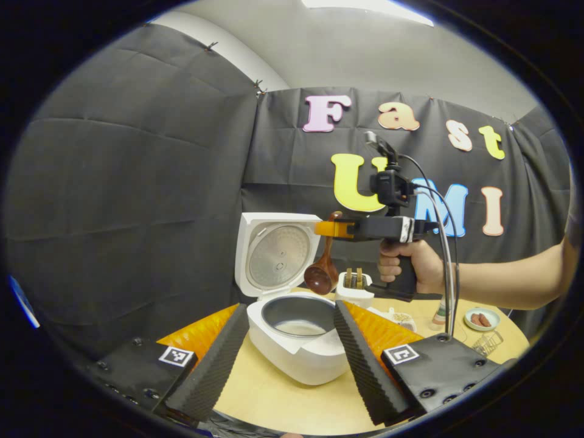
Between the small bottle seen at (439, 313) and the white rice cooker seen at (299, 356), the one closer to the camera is the white rice cooker.
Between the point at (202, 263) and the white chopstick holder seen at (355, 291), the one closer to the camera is the white chopstick holder seen at (355, 291).
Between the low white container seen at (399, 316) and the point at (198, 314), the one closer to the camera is the low white container seen at (399, 316).
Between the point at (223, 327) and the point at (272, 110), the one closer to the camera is the point at (223, 327).
